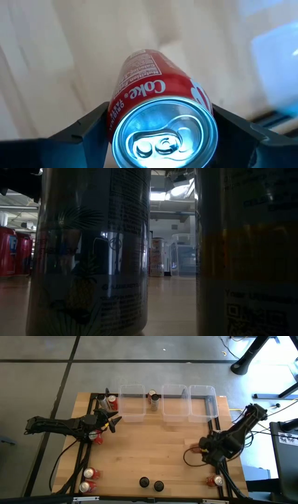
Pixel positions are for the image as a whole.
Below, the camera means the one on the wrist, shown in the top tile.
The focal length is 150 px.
How far is the red can at 163,126 from where the fingertips are?
1.3 inches.

